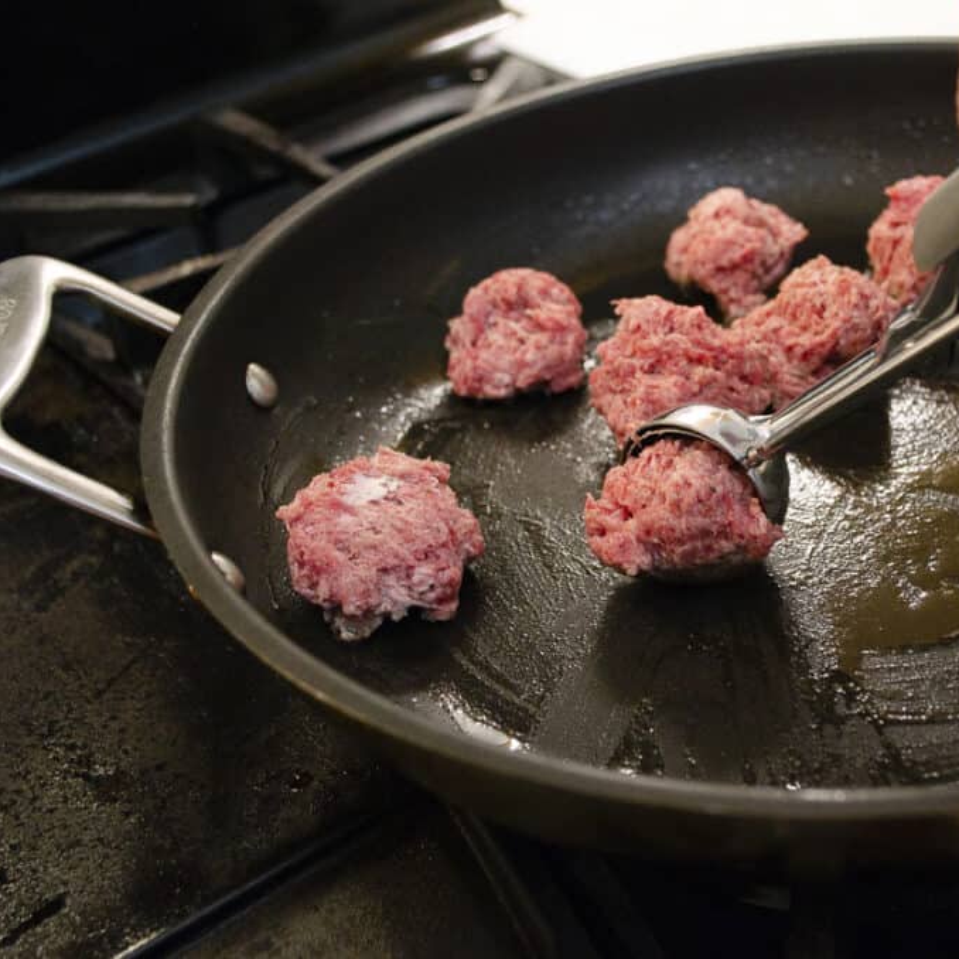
With the gripper opened to 2.1 cm, will the ground beef ball at [379, 542] fit between the fingers? Answer in JSON.
=> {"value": false}
For this image, determine the depth of the ground beef ball at [379, 542]. Report lengths in cm. Answer in JSON.
=> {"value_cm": 36.2}
